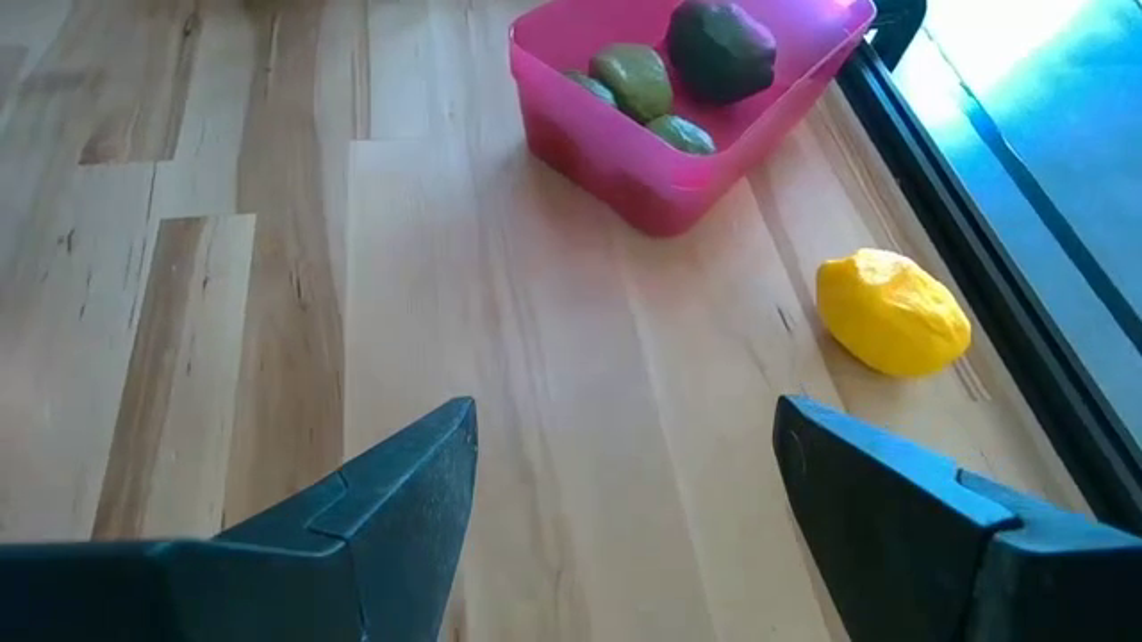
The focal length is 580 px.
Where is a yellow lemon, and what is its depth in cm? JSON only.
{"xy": [894, 318], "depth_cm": 24.9}
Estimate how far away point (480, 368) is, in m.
0.26
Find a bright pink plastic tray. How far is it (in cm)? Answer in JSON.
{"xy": [661, 184], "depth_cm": 26.9}
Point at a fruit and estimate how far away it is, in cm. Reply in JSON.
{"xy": [719, 43], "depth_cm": 32.2}
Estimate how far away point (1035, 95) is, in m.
1.91
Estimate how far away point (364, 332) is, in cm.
26.3
